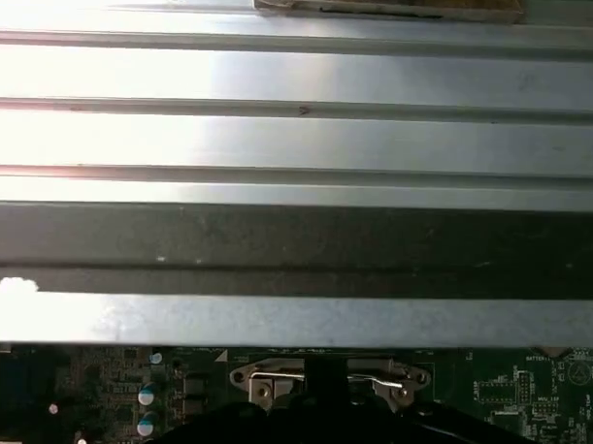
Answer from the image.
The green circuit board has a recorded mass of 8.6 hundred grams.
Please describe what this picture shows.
The picture shows a close view of a grooved silver metal surface, a dark band, and a pale metal strip, with part of a green circuit board and a dark gripper visible along the bottom edge.
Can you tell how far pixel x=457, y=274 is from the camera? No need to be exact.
Around 5 centimeters.
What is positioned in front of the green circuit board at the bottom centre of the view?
A dark gripper is in front of the green circuit board.
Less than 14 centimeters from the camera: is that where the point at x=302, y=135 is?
No.
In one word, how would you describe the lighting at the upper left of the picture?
Bright
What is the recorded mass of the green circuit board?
The recorded mass of the green circuit board is 8.6 hundred grams.
